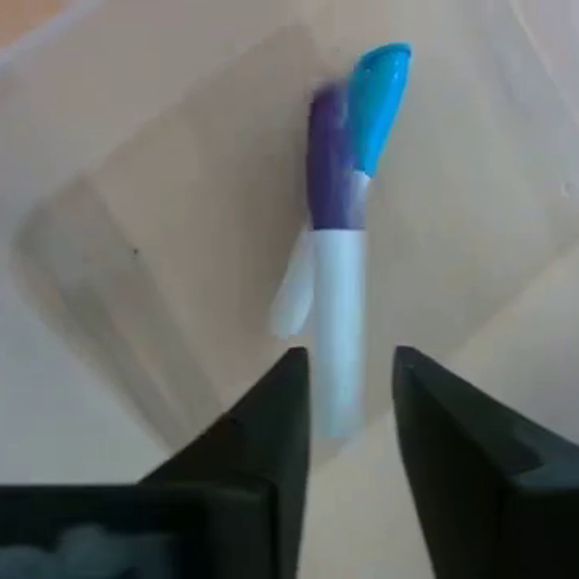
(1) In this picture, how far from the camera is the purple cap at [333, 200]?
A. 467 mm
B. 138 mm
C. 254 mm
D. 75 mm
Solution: B. 138 mm
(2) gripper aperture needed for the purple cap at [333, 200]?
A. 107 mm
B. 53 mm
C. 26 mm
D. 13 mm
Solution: D. 13 mm
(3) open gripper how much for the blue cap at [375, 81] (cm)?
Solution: 1.3 cm
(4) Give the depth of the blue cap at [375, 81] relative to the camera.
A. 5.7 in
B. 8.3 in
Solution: A. 5.7 in
